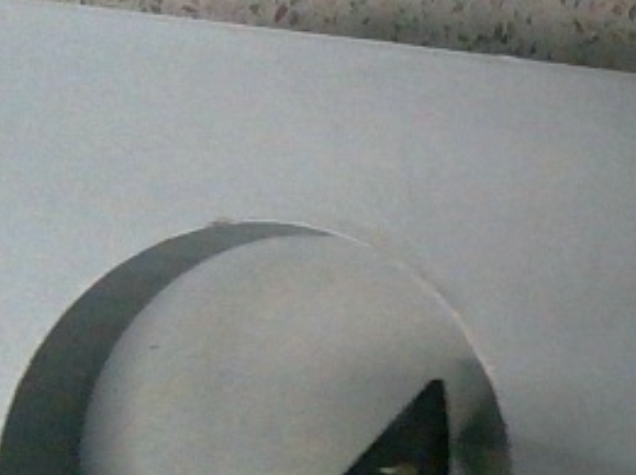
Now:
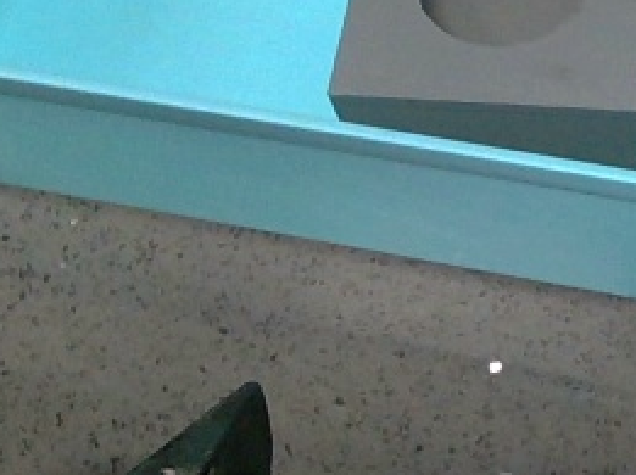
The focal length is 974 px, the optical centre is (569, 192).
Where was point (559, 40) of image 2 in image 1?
out of view
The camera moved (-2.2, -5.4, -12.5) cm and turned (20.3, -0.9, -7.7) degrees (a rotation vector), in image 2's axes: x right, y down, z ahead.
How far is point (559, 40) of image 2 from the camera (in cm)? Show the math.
Same point in image 1: out of view, so can't triangulate
Depth by eye ~ 28.2 cm
